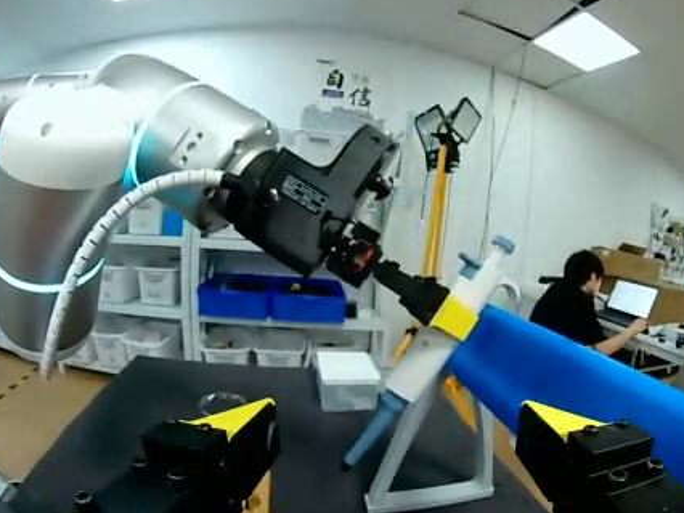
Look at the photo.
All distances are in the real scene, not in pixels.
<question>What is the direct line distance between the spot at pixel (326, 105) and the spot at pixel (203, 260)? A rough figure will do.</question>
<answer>1.4 m</answer>
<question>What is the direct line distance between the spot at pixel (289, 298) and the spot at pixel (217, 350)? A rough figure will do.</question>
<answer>0.6 m</answer>
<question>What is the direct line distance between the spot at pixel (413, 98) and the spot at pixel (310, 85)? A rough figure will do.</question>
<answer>0.8 m</answer>
